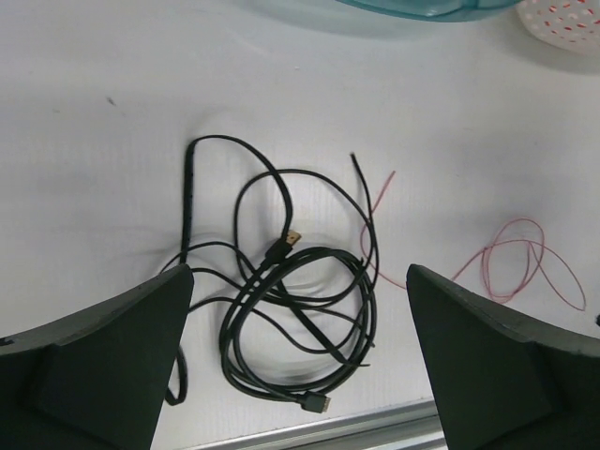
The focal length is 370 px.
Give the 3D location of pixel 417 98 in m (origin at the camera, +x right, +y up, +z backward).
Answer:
(0.100, 0.114, -0.318)

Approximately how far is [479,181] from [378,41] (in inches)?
6.31

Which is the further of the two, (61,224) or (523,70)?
(523,70)

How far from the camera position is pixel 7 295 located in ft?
0.804

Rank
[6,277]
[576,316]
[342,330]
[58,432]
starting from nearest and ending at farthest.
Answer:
[58,432] < [6,277] < [342,330] < [576,316]

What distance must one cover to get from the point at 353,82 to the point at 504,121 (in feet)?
0.530

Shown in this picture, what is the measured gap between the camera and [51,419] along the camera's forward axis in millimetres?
68

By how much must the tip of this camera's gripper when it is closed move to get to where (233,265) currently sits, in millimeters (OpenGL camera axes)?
(-52, -10, -139)

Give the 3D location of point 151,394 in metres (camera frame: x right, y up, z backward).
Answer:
(-0.046, -0.049, -0.110)

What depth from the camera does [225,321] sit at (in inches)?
10.94

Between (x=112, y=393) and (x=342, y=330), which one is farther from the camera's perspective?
(x=342, y=330)

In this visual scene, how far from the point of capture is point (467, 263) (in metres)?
0.360

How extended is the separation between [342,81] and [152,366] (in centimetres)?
25.7

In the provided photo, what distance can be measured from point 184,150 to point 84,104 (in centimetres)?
6.9

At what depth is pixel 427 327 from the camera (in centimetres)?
12.6

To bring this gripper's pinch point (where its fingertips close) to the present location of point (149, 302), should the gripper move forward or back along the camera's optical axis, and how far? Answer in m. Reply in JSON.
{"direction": "back", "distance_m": 0.041}

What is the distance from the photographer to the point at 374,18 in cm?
29.6

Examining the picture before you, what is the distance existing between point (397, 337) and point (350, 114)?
0.208 meters

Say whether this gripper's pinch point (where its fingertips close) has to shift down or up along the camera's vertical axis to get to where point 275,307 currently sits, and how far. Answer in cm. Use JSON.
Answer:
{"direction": "down", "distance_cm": 4.6}

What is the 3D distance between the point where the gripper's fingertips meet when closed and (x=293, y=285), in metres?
0.160

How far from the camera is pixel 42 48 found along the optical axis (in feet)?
0.760

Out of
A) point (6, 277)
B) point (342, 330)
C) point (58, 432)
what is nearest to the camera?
point (58, 432)

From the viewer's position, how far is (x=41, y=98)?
0.772 feet

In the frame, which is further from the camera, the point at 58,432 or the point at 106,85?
the point at 106,85

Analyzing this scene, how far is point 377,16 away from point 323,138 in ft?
0.356

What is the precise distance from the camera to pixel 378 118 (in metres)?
0.309

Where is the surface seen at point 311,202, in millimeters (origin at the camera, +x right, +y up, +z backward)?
(8, 24, -301)
